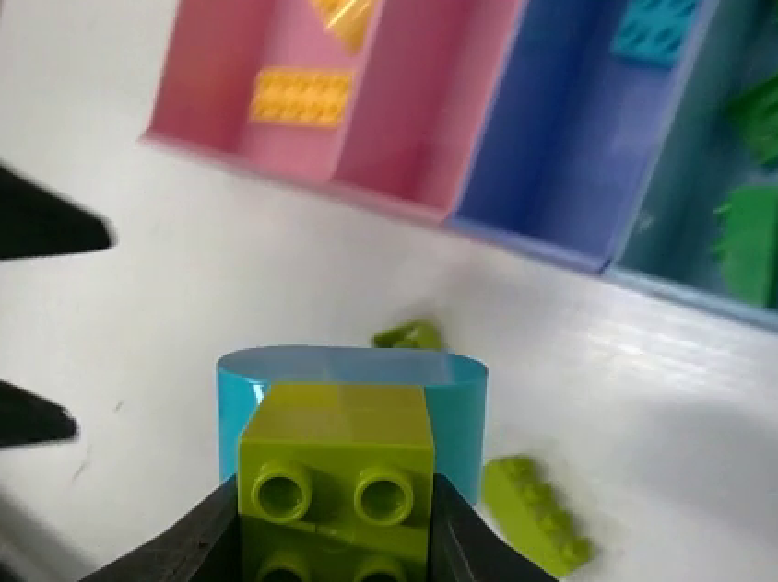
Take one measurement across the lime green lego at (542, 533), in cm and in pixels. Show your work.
Real size ≈ 6.1 cm
Edge pixels: (494, 461), (569, 572)
Apparent size = √((569 − 494)² + (572 − 461)²) = 134 px
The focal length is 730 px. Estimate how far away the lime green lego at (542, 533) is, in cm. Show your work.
Distance from the camera = focal length × real size / apparent size = 730 × 6.1 / 134 = 33.2 cm
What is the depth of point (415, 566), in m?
0.118
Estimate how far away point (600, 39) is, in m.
0.350
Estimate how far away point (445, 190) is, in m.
0.399
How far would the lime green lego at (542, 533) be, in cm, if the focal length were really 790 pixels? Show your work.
Distance from the camera = focal length × real size / apparent size = 790 × 6.1 / 134 = 36.0 cm
